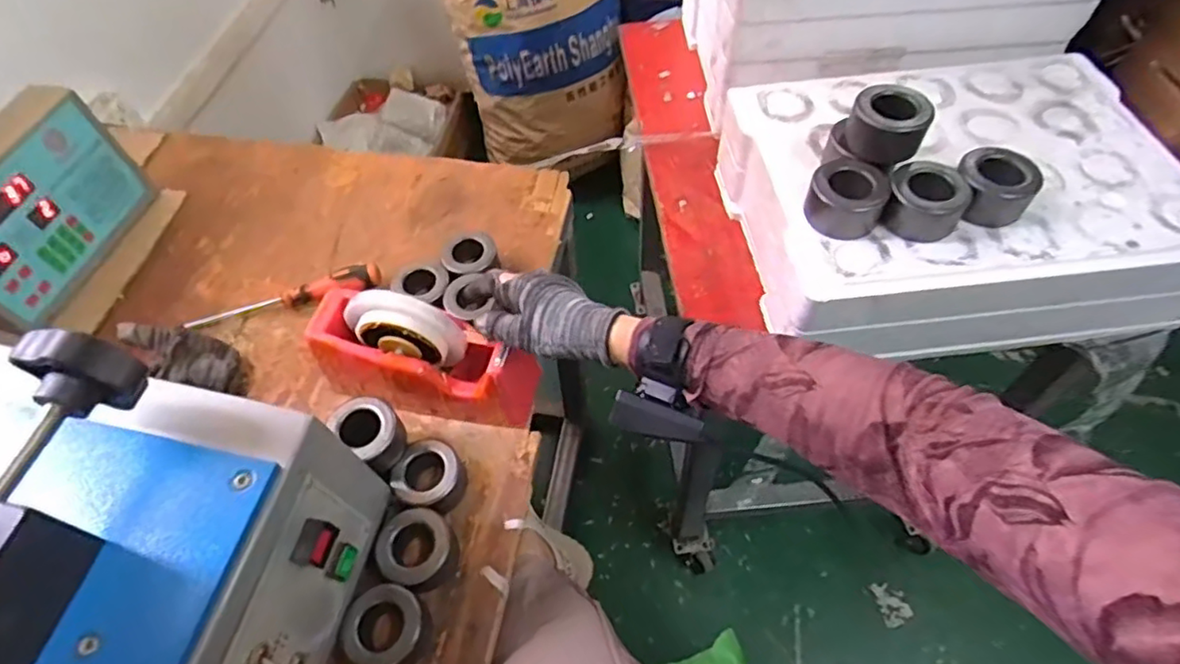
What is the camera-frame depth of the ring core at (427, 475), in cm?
55.8
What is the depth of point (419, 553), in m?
0.507
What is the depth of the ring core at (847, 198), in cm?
52.5
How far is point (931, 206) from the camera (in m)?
0.506
